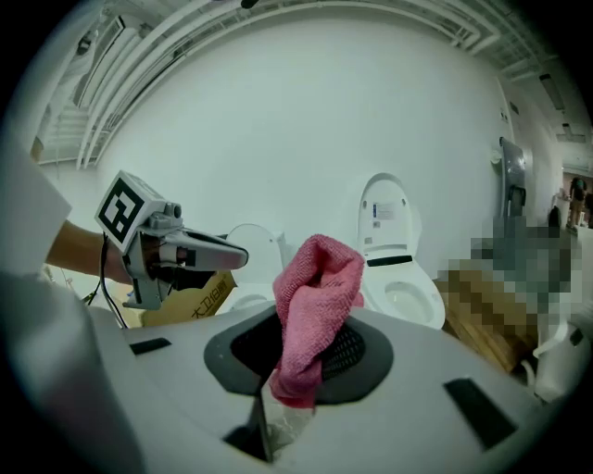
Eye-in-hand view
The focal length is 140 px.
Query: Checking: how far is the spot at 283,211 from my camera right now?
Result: Approximately 97.6 centimetres.
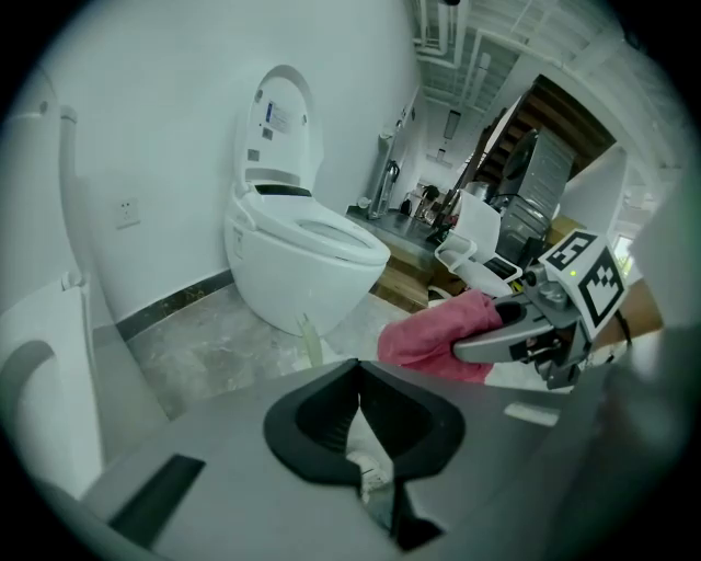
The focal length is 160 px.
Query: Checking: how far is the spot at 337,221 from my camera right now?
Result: Approximately 70.6 centimetres.
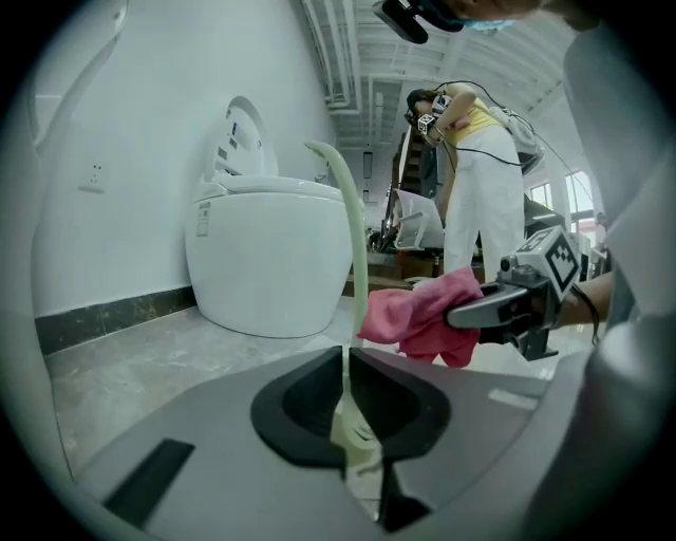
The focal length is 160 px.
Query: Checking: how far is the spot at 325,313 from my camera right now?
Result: Approximately 52.6 centimetres.
